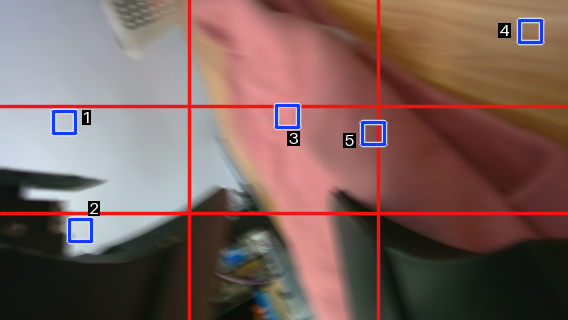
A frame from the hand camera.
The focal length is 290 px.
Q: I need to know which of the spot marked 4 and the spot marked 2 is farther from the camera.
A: spot marked 2
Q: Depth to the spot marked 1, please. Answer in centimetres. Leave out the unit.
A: 68.5
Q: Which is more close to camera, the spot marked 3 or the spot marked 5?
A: spot marked 5
